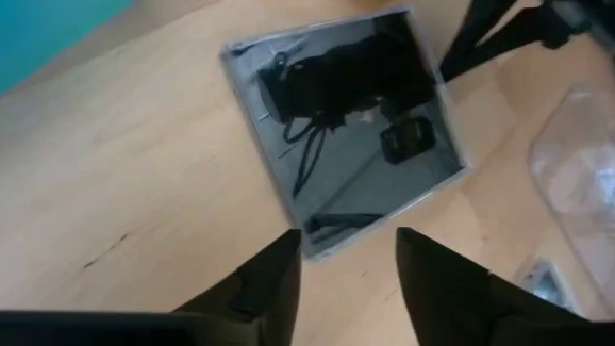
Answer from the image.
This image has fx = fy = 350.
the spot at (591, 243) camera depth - 13.2 inches
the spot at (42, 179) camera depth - 5.8 inches
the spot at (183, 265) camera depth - 6.6 inches
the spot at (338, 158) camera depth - 8.5 inches
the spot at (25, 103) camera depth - 5.8 inches
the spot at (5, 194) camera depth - 5.5 inches
